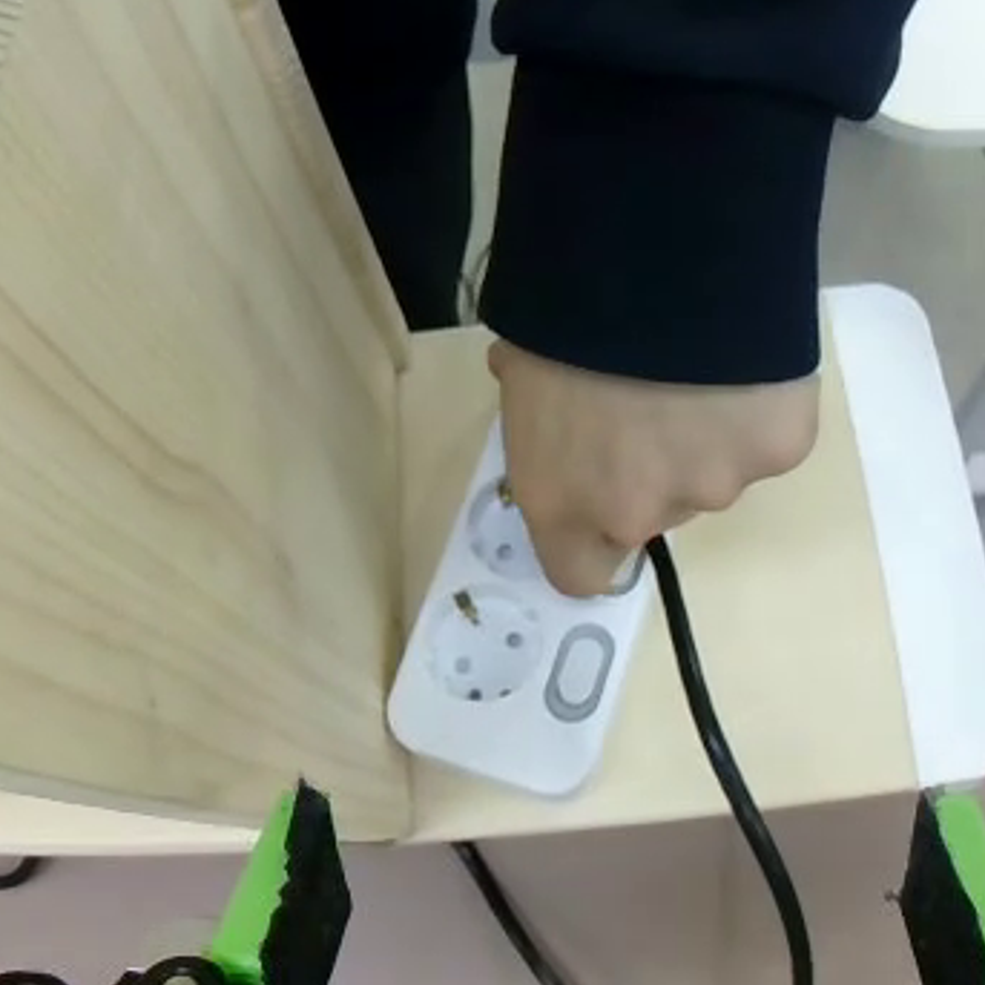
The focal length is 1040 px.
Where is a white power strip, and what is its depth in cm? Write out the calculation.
Pixel: (512, 667)
Opposite edges: (432, 581), (630, 652)
Size in pixels = sqrt((630 - 432)**2 + (652 - 581)**2) = 210 px
Physical size ~ 6.9 cm
Distance = focal length * physical size / size in pixels = 1040 * 6.9 / 210 = 34.2 cm
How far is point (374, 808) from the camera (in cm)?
30.5
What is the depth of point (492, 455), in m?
0.351
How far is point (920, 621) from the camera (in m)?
0.362
